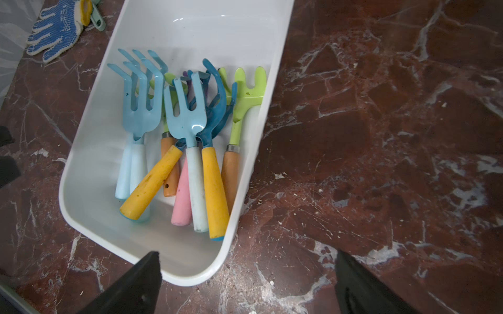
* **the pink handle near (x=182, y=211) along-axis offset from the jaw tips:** 11.4 centimeters.
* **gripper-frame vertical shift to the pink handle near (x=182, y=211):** Down by 7.2 centimeters.
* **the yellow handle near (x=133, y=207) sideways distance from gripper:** Left by 14.0 centimeters.
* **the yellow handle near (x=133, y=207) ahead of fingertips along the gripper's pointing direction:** 10.6 centimeters.
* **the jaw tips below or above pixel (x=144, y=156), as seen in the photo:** Below.
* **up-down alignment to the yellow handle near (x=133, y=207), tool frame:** Down by 6.0 centimeters.
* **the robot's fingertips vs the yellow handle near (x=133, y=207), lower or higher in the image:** Lower.
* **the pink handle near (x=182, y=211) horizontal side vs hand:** Left.
